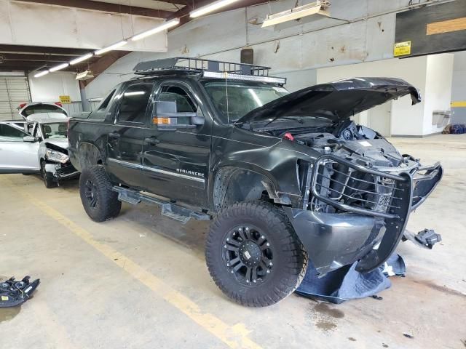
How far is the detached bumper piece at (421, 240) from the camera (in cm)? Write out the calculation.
Edges: (405, 230), (440, 241)
True size ≈ 35.6 cm
Size in pixels = √((440 − 405)² + (241 − 230)²) = 37 px
Focal length ≈ 350 px
Depth = focal length × true size ÷ size in pixels = 350 × 35.6 ÷ 37 = 336.8 cm
